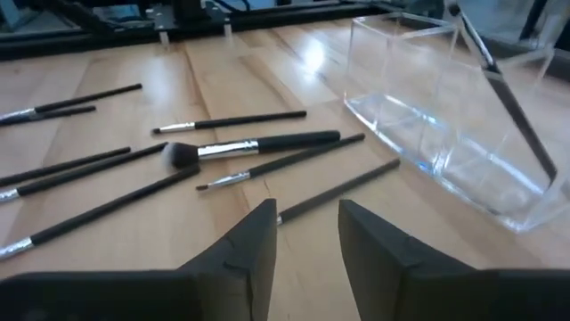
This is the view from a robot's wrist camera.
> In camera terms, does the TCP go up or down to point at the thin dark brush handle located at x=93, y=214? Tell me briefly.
Move the hand down.
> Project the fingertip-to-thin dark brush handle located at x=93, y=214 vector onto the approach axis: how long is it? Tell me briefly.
6.2 cm forward.
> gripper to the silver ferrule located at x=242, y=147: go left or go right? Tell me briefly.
Confirmed: left.
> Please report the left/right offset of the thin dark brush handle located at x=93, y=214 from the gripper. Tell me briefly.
My estimate is 13.0 cm left.
